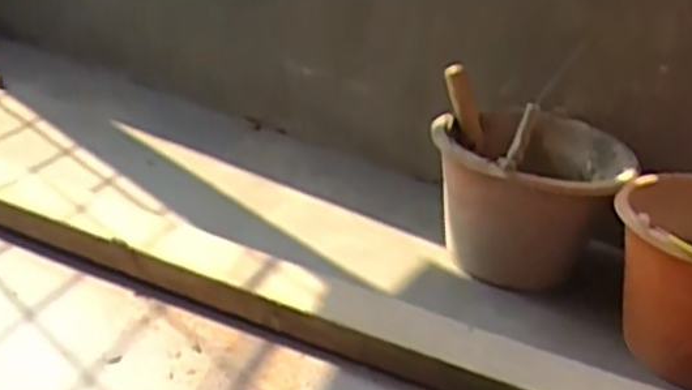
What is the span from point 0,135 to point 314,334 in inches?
28.26

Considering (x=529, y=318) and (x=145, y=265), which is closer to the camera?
(x=145, y=265)

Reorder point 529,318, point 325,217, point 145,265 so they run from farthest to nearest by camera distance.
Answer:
point 325,217 → point 529,318 → point 145,265

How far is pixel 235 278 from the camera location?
0.962 meters

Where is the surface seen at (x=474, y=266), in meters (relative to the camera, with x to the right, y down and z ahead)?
(0.184, 0.103, 1.116)

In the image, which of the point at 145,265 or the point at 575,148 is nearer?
the point at 145,265

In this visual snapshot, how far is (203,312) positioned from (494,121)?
0.509 m

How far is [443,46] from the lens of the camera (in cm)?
133.4

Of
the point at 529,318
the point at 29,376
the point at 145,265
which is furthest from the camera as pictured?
the point at 529,318

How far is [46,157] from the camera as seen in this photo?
132.8 cm

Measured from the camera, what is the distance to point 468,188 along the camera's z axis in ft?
3.336

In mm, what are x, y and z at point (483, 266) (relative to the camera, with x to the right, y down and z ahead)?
(196, 102, 1112)

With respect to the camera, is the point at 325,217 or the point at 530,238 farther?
the point at 325,217

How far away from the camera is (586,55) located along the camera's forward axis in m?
1.090

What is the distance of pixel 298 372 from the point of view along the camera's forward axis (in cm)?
88.9

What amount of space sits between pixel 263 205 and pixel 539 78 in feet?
1.523

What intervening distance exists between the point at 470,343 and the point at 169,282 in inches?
14.76

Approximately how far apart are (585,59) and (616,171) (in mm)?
167

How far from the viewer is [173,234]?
1020 mm

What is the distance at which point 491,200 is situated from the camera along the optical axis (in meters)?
1.017

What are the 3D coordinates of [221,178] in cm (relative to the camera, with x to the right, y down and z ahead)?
(-20.9, -2.8, 129.7)

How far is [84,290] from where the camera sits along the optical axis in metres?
0.981

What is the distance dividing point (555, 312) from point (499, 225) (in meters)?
0.153
